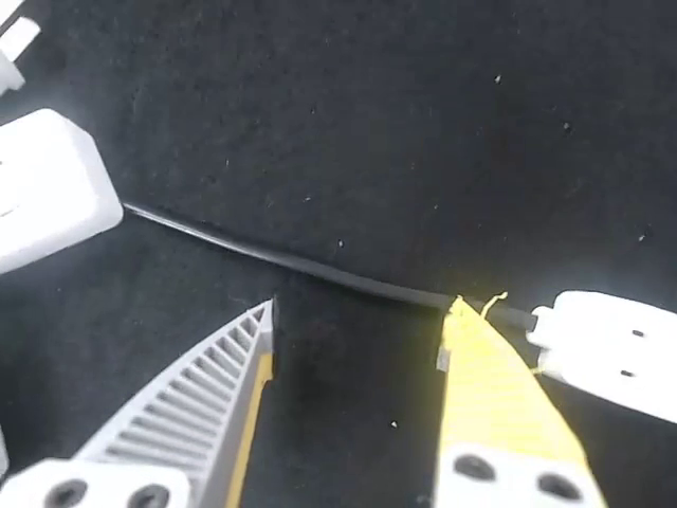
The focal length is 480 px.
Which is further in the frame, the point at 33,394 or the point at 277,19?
the point at 277,19

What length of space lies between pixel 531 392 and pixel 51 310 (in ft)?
0.41

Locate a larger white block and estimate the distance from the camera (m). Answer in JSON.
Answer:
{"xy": [48, 191], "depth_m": 0.122}

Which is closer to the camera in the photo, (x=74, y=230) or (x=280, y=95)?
(x=74, y=230)

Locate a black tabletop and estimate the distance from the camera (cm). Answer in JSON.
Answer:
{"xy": [349, 116], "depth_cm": 15.8}

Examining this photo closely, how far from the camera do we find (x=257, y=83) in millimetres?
156

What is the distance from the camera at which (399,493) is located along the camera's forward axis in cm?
14.5

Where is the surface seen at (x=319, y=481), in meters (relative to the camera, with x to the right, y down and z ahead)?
(-0.002, 0.069, 0.142)

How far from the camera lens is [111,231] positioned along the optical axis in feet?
0.47

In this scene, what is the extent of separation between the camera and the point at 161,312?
14.2 cm

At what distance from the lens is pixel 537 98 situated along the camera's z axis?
169 mm

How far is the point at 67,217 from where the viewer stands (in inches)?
4.84

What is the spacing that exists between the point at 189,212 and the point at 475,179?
0.307ft

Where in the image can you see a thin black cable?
(280, 259)

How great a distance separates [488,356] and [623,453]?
94 mm

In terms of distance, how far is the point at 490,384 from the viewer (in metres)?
0.10

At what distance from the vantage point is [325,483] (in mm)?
142

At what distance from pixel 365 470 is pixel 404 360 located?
34mm

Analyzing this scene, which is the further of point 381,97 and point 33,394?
point 381,97

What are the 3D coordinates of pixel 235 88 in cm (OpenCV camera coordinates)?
(-2.9, -5.1, 15.5)

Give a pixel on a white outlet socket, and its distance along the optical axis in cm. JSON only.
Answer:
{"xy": [614, 349], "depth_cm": 14.0}
